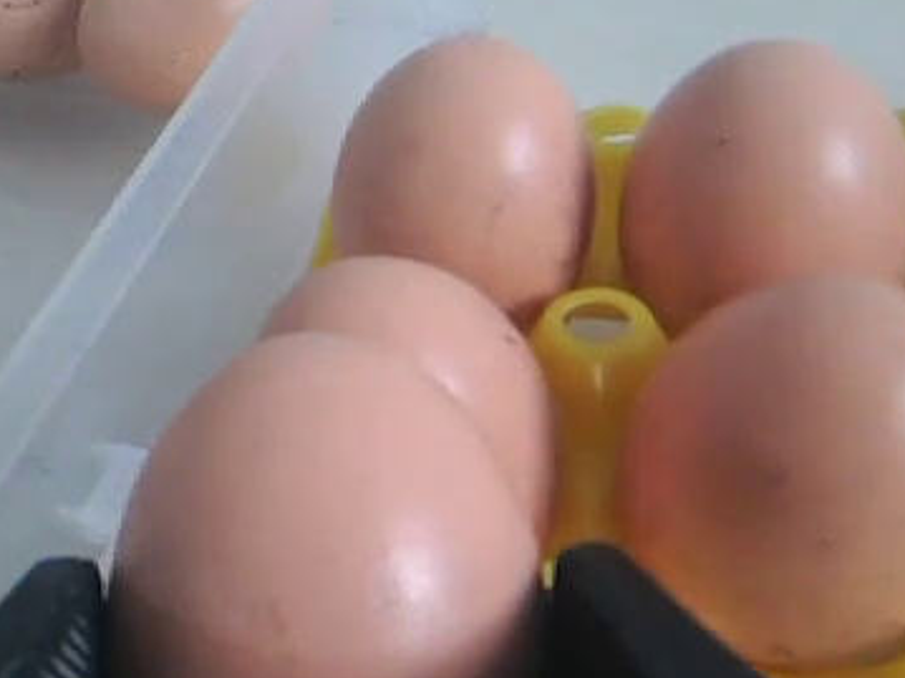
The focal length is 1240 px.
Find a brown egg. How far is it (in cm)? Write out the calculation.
Position in the image: (326, 593)
Endpoints: (112, 640), (538, 640)
Size in the image = 538 − 112 = 426 px
Physical size ≈ 3.7 cm
Distance from the camera = focal length × physical size / size in the image = 1240 × 3.7 / 426 = 10.8 cm
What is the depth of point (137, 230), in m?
0.176
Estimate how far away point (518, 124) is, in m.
0.179
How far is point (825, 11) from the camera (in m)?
0.297
